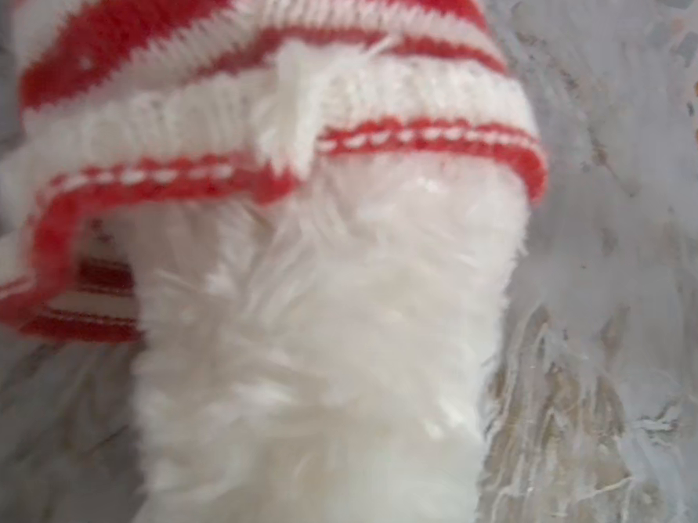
### camera to the point at [368, 39] distance pls
Give it in millimeters. No need to be exact.
It's 90 millimetres away.

### How far is the point at [556, 443] away from the point at [368, 39]? Give it in millimeters. No need to be exact.
290 millimetres or so.

### What's the depth of the point at [575, 472] in this frame? Give it in millimeters. No need to be exact.
Around 320 millimetres.

### Given the point at [556, 443] and the point at [458, 185], return the one closer to the camera.
The nearer one is the point at [458, 185].

